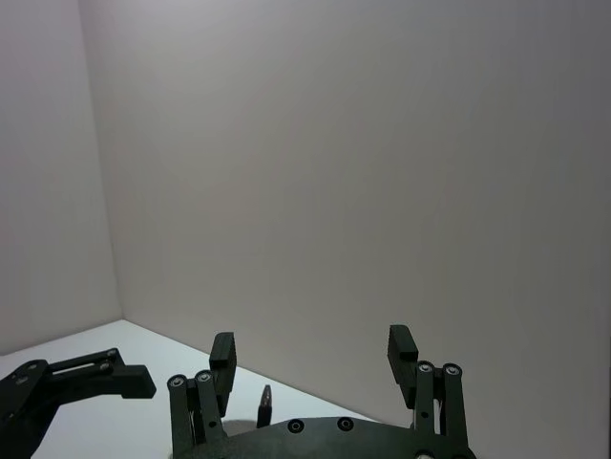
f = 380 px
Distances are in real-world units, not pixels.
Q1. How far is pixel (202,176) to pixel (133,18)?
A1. 34.1 cm

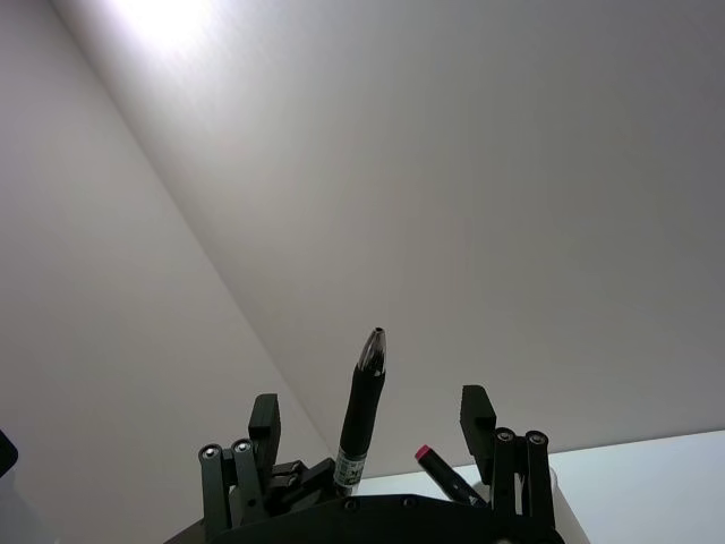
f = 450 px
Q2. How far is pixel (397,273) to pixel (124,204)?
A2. 67.3 cm

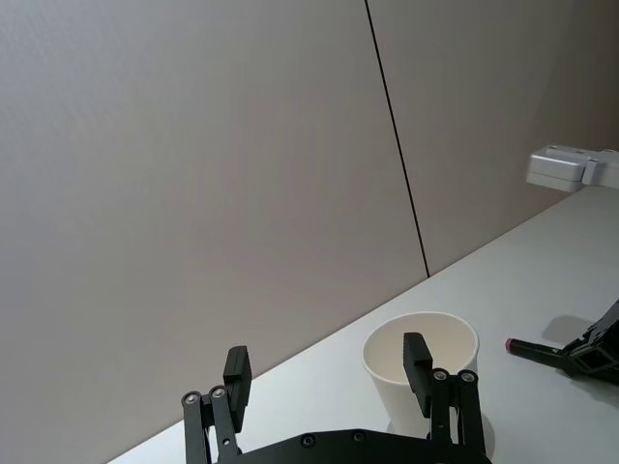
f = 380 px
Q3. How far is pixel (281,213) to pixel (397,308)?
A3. 22.6 cm

